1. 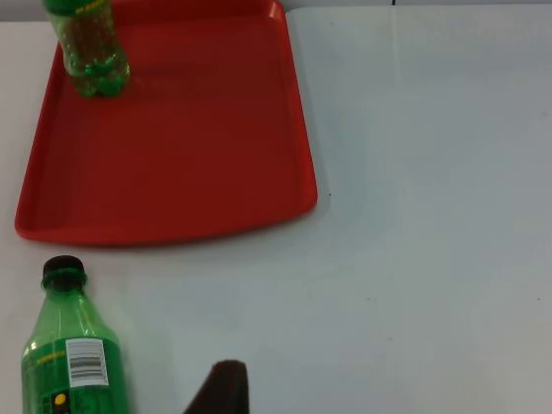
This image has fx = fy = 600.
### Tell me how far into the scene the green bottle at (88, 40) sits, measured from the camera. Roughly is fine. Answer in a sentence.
The green bottle at (88, 40) has a depth from the camera of 60 cm.

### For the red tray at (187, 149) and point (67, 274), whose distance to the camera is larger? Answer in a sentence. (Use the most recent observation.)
Of the red tray at (187, 149) and point (67, 274), the one sitting further away is the red tray at (187, 149).

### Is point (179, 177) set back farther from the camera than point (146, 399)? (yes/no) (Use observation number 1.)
yes

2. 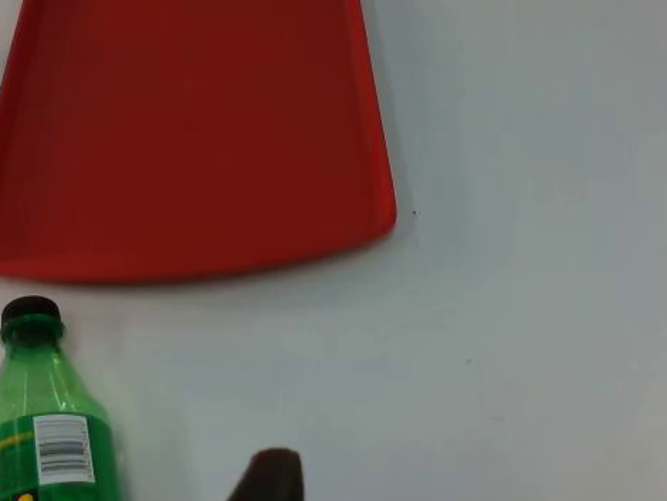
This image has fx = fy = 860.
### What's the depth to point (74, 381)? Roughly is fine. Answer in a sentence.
The distance between the lens and point (74, 381) is 43 cm.

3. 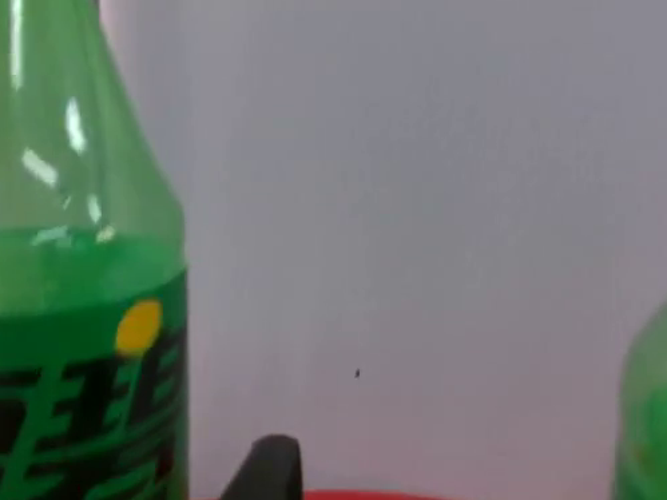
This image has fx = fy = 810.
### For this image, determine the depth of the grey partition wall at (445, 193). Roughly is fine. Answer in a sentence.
The distance between the lens and the grey partition wall at (445, 193) is 29 cm.

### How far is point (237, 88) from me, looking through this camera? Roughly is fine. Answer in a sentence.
Point (237, 88) lies at roughly 30 cm from the camera.

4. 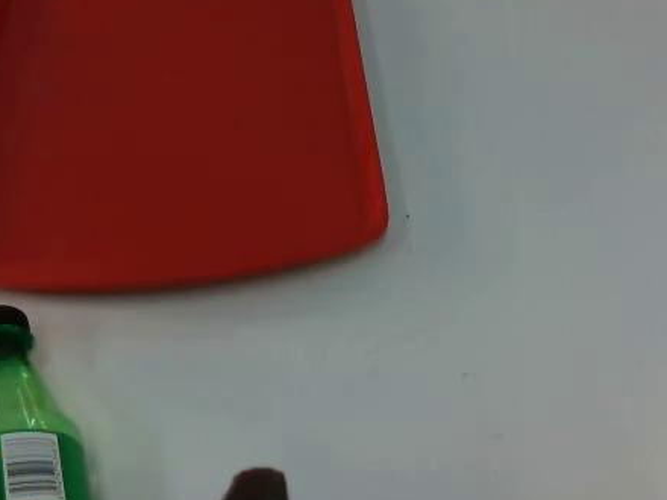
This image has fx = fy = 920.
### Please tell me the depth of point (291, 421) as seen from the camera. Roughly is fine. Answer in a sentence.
The photo places point (291, 421) at a depth of 44 cm.

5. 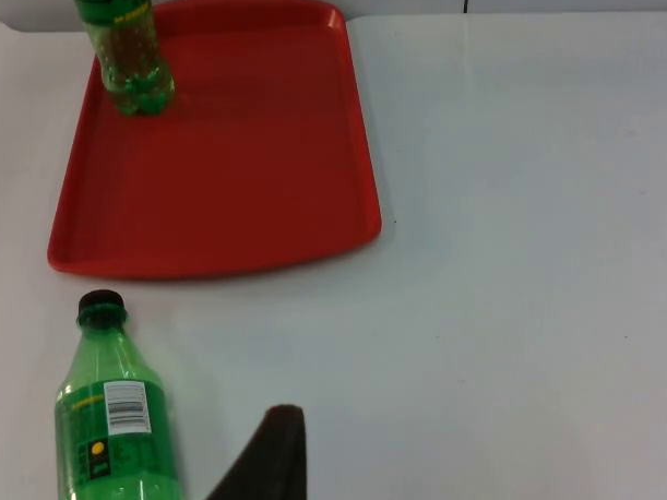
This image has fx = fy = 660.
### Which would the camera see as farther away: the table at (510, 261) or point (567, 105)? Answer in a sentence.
Of the table at (510, 261) and point (567, 105), the more distant from the viewpoint is point (567, 105).

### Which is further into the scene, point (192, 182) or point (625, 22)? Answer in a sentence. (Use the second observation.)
As for point (192, 182) and point (625, 22), the farther away is point (625, 22).

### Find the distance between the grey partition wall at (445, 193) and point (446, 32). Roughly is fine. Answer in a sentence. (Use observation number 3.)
Taking depth into account, the grey partition wall at (445, 193) and point (446, 32) are 5 cm apart.

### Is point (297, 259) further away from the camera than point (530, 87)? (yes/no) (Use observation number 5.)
no

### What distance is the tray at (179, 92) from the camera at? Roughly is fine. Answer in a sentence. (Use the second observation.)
The camera depth at the tray at (179, 92) is 62 cm.

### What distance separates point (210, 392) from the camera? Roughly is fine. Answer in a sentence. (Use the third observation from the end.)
Point (210, 392) appears at a camera distance of 34 cm.

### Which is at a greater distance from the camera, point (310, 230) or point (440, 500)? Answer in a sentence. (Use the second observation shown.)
Comparing point (440, 500) and point (310, 230), the more distant object is point (310, 230).

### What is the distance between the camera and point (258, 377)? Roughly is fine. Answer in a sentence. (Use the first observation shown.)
In camera coordinates, point (258, 377) has a depth of 42 cm.

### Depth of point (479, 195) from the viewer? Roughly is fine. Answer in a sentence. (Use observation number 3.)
Along the camera's viewing axis, point (479, 195) is 29 cm out.

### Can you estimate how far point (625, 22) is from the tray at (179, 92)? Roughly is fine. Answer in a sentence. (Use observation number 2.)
The vector from the tray at (179, 92) to point (625, 22) has a length of 33 cm.

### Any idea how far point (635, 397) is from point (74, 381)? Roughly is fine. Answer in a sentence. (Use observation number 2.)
The distance of point (635, 397) from point (74, 381) is about 28 cm.

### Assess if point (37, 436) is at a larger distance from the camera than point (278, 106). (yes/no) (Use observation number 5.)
no

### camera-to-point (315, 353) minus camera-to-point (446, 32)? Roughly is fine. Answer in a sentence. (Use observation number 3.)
The depth of point (315, 353) exceeds that of point (446, 32) by 4 cm.

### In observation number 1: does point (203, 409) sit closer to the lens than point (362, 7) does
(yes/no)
yes

